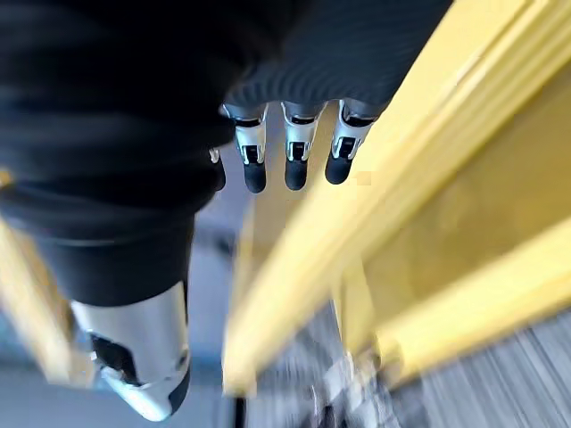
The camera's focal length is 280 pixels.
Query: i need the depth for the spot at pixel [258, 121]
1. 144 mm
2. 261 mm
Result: 1
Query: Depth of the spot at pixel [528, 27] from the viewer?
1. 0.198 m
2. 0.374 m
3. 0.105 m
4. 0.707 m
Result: 1
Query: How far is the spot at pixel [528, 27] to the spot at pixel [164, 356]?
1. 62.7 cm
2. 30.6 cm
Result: 2
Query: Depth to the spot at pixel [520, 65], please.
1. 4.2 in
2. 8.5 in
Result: 2
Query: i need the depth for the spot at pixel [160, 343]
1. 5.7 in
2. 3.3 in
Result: 2
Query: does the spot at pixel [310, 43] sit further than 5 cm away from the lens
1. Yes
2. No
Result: 1
